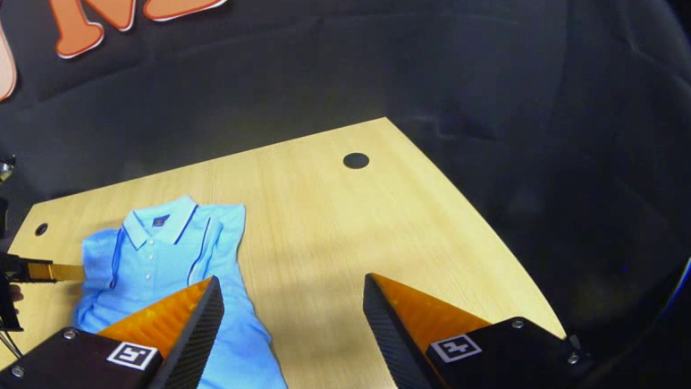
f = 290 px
The depth at the spot at (393, 251) is 16.3 inches.
In this image, the depth of the spot at (455, 64) is roughly 22.4 inches.
From the spot at (181, 247) to the spot at (355, 311) it is 12.1 inches.
Seen from the camera, the spot at (181, 247) lies further off than the spot at (355, 311) by about 3.0 inches.
The spot at (443, 21) is at a depth of 19.0 inches.
Comparing how far the spot at (403, 225) and the spot at (258, 359) are from the camera, the farther is the spot at (403, 225).
